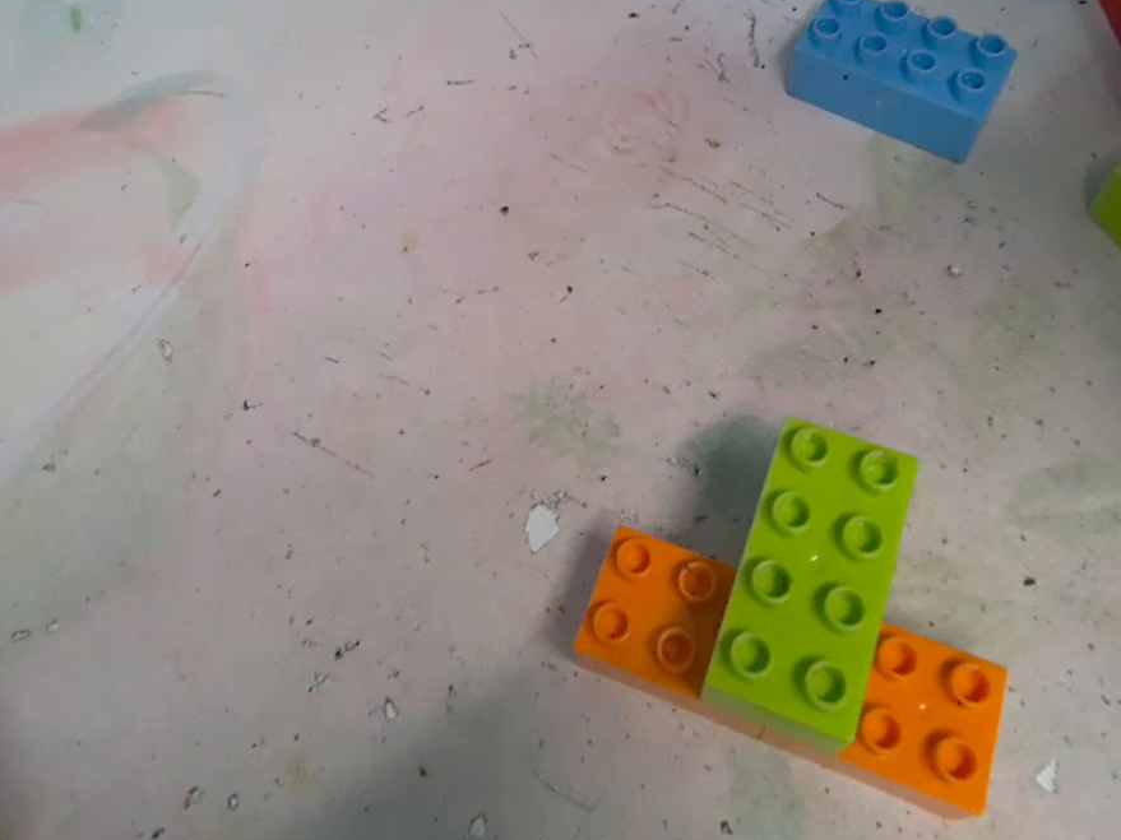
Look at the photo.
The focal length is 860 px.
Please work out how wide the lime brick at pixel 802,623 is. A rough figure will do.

3cm

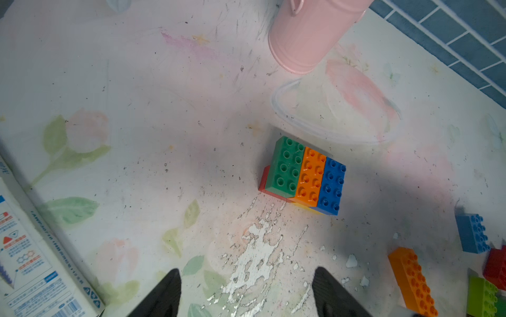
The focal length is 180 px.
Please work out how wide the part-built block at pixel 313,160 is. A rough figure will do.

3cm

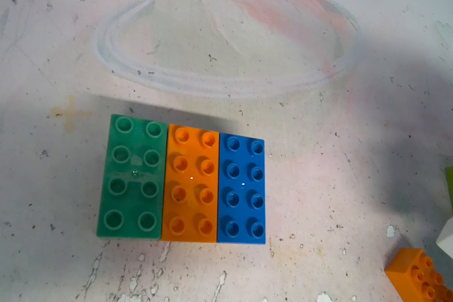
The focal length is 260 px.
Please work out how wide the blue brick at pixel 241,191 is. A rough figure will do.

3cm

